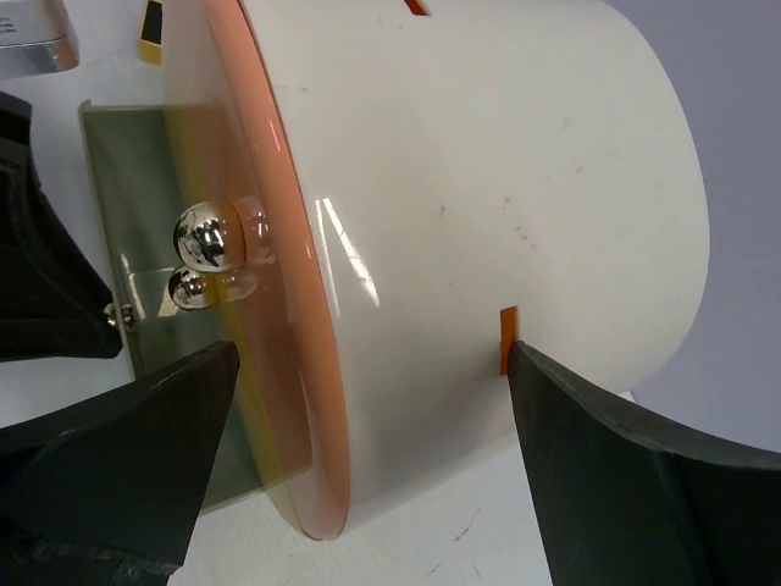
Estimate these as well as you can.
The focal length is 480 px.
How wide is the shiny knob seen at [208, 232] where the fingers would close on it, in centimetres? 2.1
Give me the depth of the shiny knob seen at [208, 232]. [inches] 5.5
